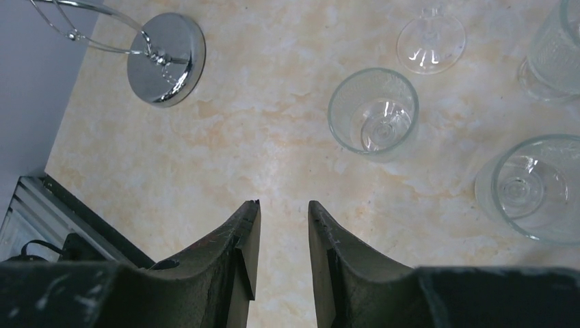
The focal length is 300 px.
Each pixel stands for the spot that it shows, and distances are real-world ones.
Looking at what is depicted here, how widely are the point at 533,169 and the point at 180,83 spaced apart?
0.437 meters

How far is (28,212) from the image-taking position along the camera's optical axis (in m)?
0.582

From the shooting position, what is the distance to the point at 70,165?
54.9cm

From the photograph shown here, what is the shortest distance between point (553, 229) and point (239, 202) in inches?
12.89

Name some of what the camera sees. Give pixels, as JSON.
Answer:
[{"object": "wider glass", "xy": [530, 184]}, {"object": "ribbed glass", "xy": [557, 48]}, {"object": "clear tumbler", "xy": [373, 113]}]

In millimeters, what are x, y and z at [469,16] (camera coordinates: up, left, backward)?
(155, -186, -303)

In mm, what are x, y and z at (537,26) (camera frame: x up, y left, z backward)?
(133, -237, -280)

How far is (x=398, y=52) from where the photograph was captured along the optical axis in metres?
0.329

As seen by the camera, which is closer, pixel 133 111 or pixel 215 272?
pixel 215 272

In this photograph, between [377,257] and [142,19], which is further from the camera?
[142,19]

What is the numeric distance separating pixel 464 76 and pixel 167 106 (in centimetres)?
40.2

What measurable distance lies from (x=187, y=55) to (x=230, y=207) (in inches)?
9.12

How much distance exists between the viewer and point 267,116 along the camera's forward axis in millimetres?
389

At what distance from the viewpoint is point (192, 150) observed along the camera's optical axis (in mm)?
434

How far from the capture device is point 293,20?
0.386 metres

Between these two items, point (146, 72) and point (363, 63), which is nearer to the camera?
point (363, 63)

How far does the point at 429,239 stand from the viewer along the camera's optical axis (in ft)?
0.987

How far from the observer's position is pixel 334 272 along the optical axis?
0.235ft
